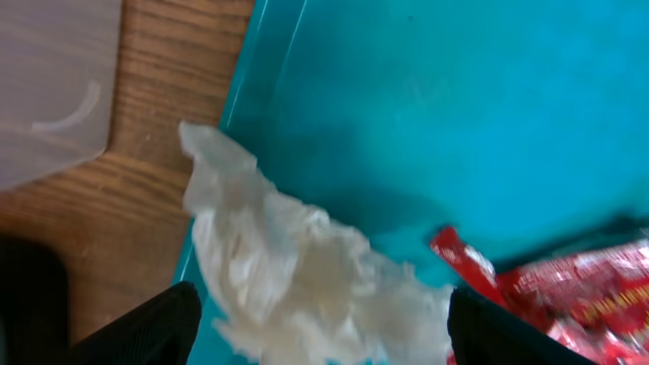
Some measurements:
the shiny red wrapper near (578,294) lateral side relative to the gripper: Right.
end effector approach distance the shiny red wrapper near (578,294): 5.2 cm.
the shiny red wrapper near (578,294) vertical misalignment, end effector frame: Down 5.0 cm.
